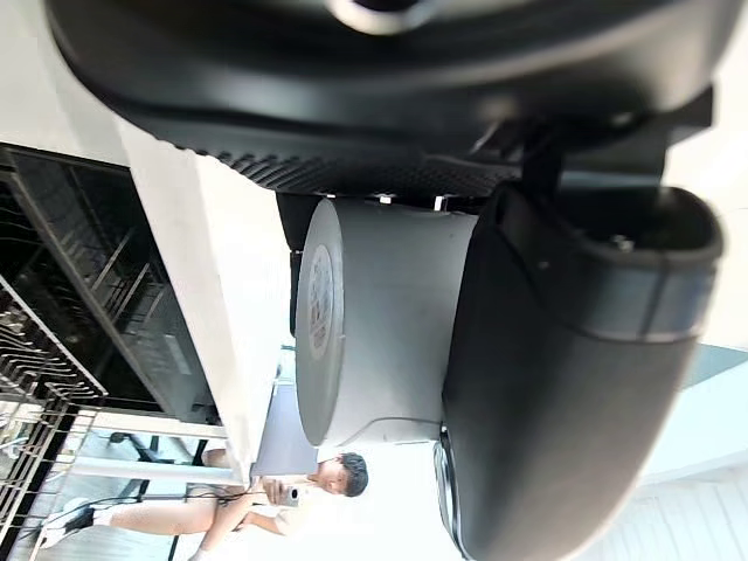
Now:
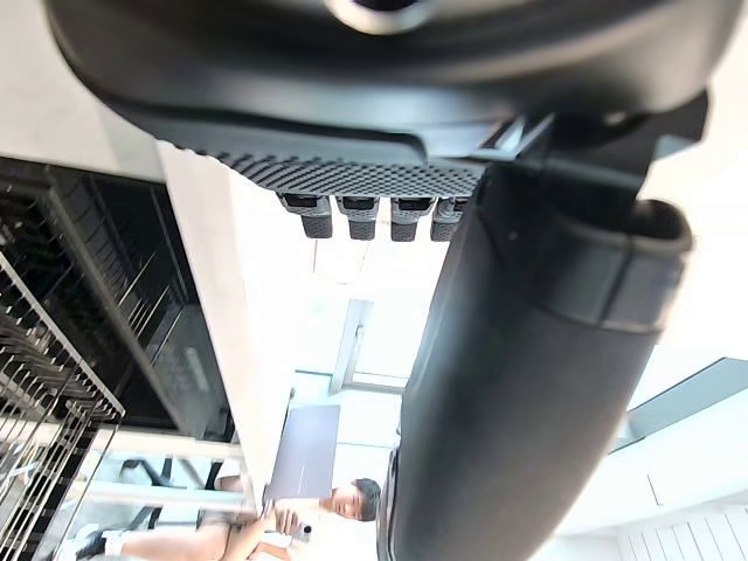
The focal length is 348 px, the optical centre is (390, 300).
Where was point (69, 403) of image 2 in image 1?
[49, 384]
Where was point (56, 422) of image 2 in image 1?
[37, 403]
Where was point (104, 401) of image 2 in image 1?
[85, 382]
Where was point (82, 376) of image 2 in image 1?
[61, 358]
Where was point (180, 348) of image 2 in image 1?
[158, 335]
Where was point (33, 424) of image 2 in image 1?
[14, 405]
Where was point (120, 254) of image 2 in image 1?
[92, 239]
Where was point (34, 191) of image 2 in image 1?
out of view
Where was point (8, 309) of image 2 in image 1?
out of view
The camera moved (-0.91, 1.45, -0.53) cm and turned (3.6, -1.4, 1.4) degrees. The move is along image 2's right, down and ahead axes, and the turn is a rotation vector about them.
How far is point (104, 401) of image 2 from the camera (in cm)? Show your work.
Same point in image 1: (85, 382)
Lens distortion: small
Without the rotation = (85, 382) rotated by (-3.6, 1.4, -1.4) degrees = (97, 411)
Parallax in y = 411 - 401 = 10 px
Pixels from centre = 411 - 300 = 111 px
Depth = (focal length * move down - pixels from centre * move ahead) / parallax = (348 * 1.45 - 111 * (-0.53)) / 10 = (504.6 - (-58.83)) / 10 = 563.43 / 10 = 56.3 cm
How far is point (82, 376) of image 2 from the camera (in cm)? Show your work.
Same point in image 1: (61, 358)
Lens distortion: small
Without the rotation = (61, 358) rotated by (-3.6, 1.4, -1.4) degrees = (74, 387)
Parallax in y = 387 - 376 = 11 px
Pixels from centre = 387 - 300 = 87 px
Depth = (focal length * move down - pixels from centre * move ahead) / parallax = (348 * 1.45 - 87 * (-0.53)) / 11 = (504.6 - (-46.11)) / 11 = 550.71 / 11 = 50.1 cm
